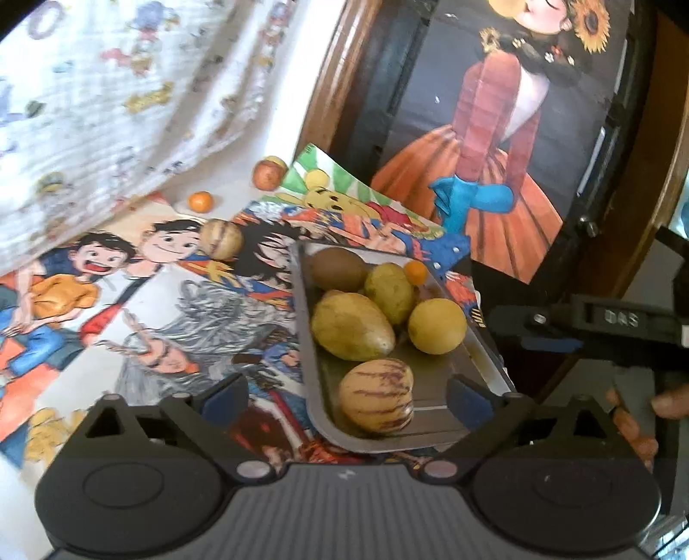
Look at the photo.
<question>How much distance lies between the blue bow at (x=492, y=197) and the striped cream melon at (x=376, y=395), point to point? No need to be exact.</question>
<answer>Roughly 84 centimetres.</answer>
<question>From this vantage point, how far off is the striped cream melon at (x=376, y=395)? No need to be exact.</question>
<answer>Roughly 20 centimetres from the viewpoint.</answer>
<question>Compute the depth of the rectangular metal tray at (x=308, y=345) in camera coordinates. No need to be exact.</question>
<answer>Roughly 26 centimetres from the viewpoint.</answer>
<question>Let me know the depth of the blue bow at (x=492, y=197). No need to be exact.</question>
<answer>That's 84 centimetres.</answer>
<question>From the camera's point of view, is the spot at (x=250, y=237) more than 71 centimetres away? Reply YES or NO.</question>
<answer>NO.</answer>
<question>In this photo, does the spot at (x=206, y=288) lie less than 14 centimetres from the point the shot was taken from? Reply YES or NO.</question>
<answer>NO.</answer>
